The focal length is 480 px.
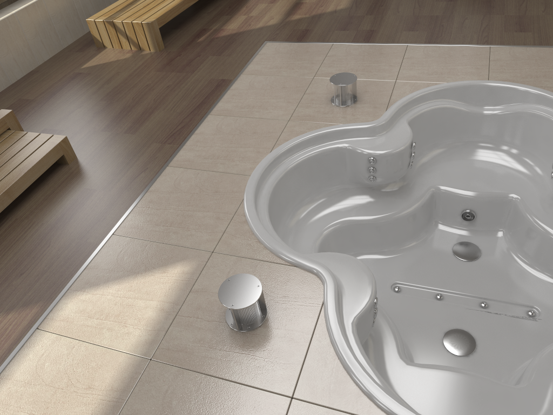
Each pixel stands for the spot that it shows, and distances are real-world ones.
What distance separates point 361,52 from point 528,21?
1.13 meters

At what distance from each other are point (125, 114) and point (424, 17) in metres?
2.21

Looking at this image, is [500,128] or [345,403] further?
[500,128]

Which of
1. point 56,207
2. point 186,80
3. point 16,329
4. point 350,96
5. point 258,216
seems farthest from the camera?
point 186,80

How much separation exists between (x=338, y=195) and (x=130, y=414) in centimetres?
158

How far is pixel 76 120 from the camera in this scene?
2939mm

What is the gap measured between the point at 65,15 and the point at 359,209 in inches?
116

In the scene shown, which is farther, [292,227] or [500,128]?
[500,128]

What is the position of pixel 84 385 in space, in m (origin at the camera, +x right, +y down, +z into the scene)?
(-0.63, 0.58, 1.56)

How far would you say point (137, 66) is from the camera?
344cm

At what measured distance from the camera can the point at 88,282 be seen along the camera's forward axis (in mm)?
1901

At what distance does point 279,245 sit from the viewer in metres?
1.89

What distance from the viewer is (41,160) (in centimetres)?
239

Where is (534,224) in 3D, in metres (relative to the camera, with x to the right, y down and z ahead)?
(1.28, 0.08, 2.38)

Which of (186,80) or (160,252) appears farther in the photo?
(186,80)

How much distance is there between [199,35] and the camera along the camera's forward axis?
12.2 feet

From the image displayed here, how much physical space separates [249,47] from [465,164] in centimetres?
169

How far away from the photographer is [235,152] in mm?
2459

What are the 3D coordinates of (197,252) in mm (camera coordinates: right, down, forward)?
(-322, 184, 1950)

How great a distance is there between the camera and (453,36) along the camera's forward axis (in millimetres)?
3145

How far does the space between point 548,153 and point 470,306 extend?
36.1 inches

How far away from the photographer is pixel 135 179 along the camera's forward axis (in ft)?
7.85

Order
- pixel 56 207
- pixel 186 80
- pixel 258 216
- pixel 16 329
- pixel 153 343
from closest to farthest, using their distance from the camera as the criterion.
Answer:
1. pixel 153 343
2. pixel 16 329
3. pixel 258 216
4. pixel 56 207
5. pixel 186 80
